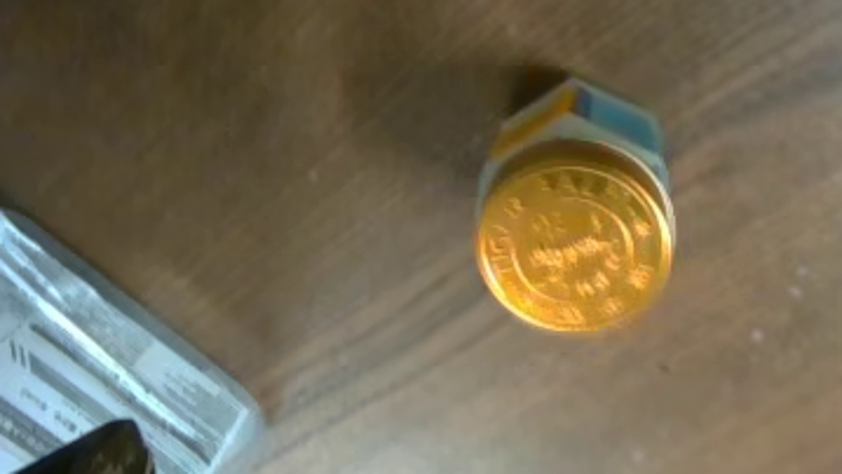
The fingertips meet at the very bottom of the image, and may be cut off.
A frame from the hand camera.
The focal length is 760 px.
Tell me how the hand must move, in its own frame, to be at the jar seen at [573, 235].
Right 1.1 cm, up 0.1 cm, forward 5.9 cm.
